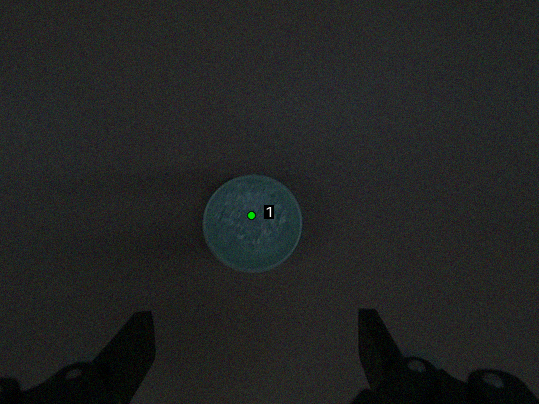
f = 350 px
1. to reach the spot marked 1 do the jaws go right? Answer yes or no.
No.
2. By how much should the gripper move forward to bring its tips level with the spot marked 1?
About 0.336 m along the axis.
